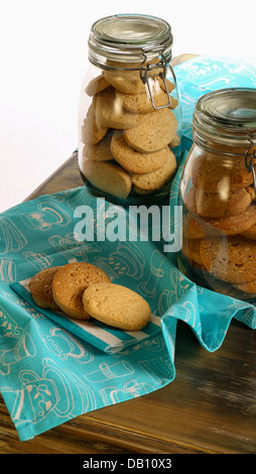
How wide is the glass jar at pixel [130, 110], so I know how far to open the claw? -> 114 mm.
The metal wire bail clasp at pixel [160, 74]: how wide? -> 29 mm.
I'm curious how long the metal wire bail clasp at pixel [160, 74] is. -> 66 mm.
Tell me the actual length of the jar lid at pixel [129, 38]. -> 95 mm.
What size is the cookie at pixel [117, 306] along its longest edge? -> 74 mm.
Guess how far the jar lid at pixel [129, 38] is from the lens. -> 1001 mm.
